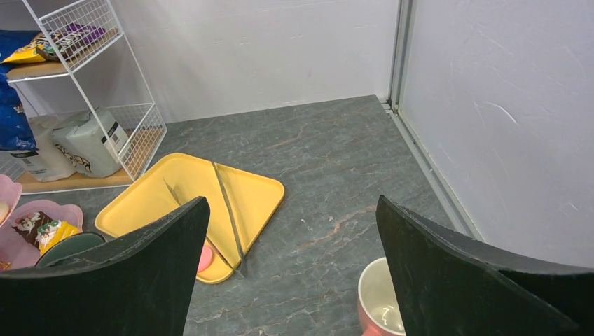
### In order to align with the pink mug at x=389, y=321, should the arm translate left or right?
right

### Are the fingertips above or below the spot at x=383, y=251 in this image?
above

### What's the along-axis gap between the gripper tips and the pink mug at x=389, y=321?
around 8 millimetres

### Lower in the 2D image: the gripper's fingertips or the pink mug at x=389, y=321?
the pink mug at x=389, y=321

